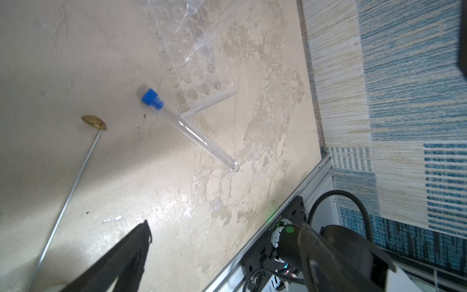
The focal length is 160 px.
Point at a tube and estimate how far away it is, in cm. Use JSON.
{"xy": [151, 99], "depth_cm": 17.5}
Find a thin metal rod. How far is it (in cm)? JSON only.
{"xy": [42, 256], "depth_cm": 13.1}
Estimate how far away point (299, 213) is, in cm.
36.1
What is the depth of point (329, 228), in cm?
23.5
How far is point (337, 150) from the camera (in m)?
0.484
